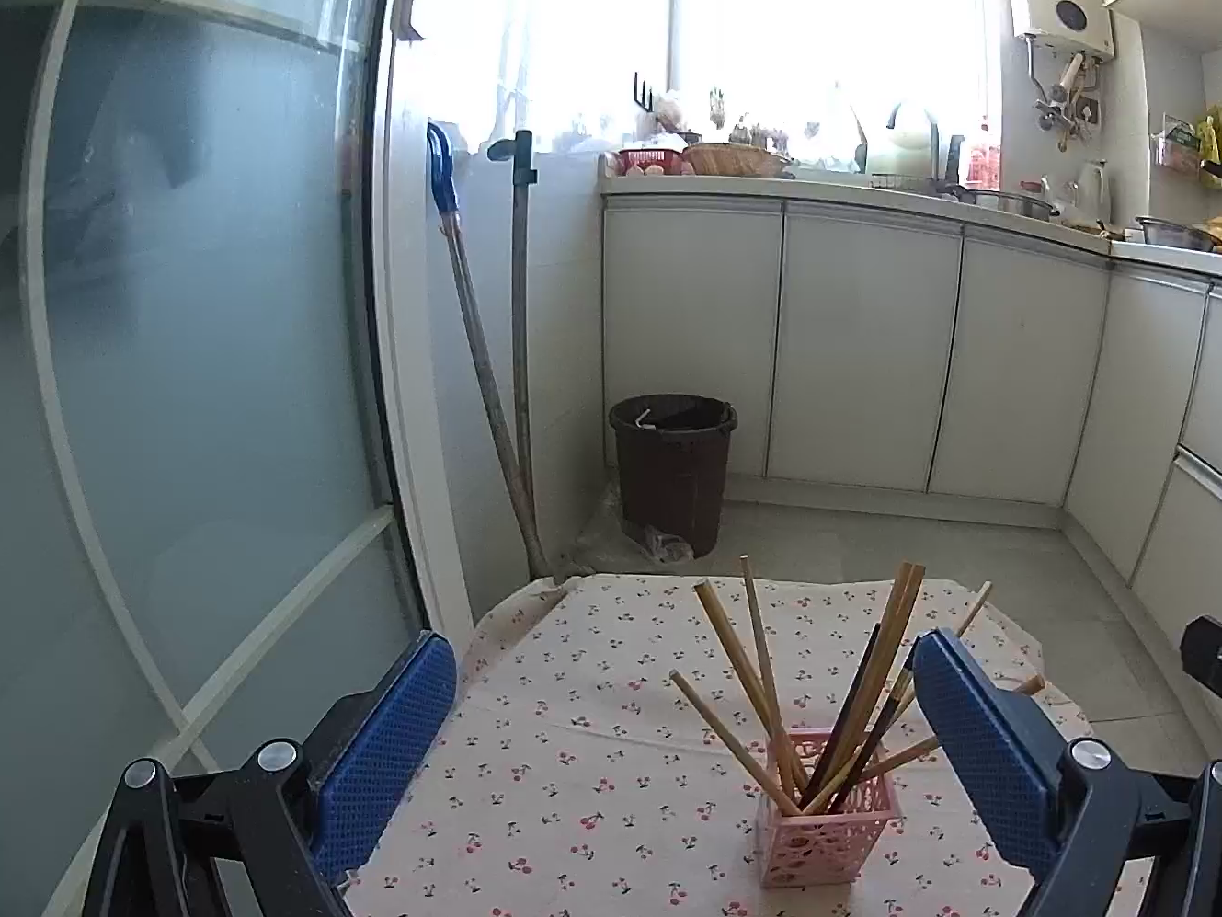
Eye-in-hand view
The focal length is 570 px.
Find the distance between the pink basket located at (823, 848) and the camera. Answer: 290 mm
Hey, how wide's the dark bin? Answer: 213 mm
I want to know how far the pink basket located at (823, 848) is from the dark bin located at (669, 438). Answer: 825 mm
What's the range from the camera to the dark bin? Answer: 1047 mm
